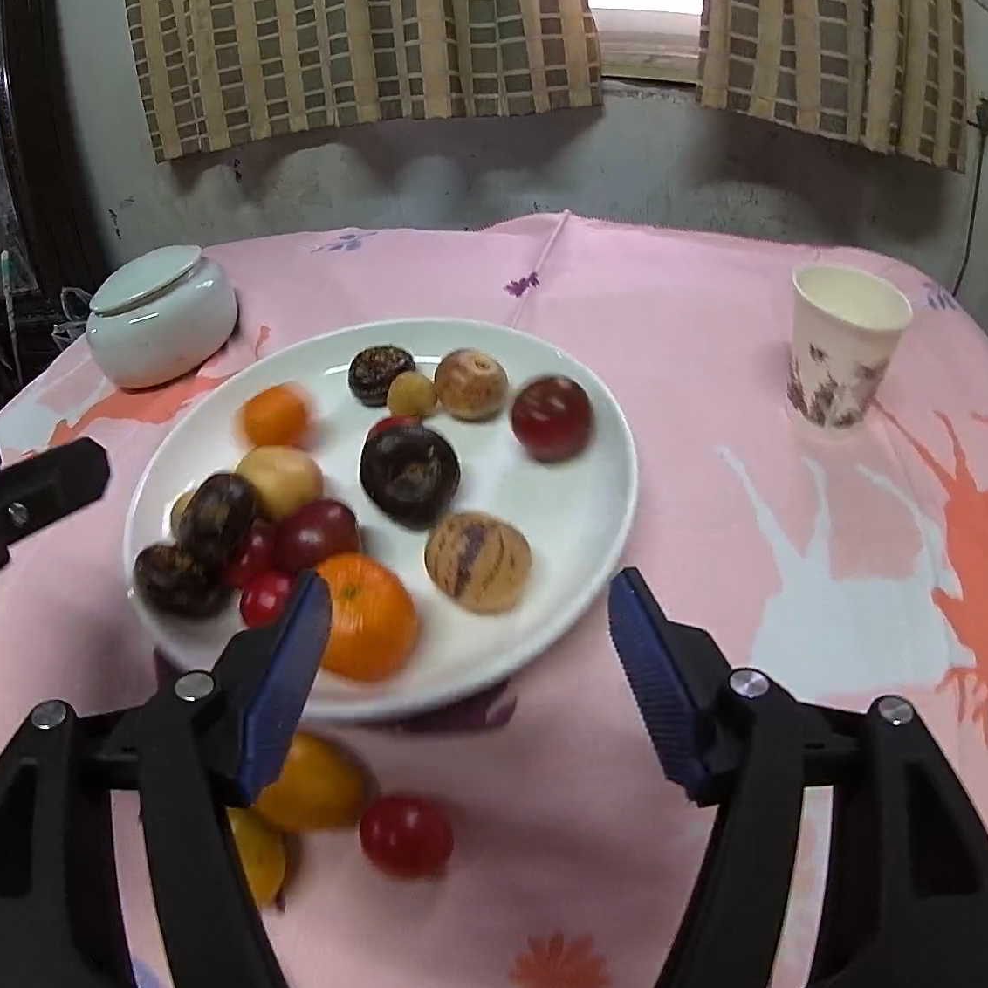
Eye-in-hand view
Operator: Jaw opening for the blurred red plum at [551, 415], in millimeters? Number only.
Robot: 40
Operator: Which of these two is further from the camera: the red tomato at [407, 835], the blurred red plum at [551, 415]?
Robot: blurred red plum
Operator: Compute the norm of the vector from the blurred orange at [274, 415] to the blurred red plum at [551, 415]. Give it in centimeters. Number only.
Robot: 14.1
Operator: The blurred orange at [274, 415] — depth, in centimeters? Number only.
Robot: 26.7
